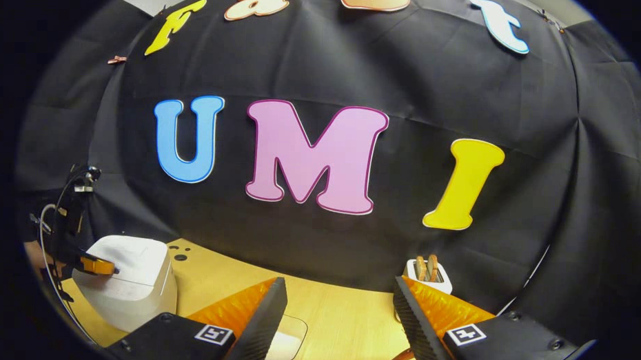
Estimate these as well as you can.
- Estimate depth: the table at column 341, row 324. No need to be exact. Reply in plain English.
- From where the picture was taken, the table at column 341, row 324 is about 48 cm away.
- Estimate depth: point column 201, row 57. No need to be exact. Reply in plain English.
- From where the picture was taken, point column 201, row 57 is about 51 cm away.
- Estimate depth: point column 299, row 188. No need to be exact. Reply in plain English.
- From where the picture was taken, point column 299, row 188 is about 58 cm away.
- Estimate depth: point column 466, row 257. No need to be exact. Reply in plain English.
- From where the picture was taken, point column 466, row 257 is about 54 cm away.
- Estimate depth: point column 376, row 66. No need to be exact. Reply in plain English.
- From where the picture was taken, point column 376, row 66 is about 47 cm away.
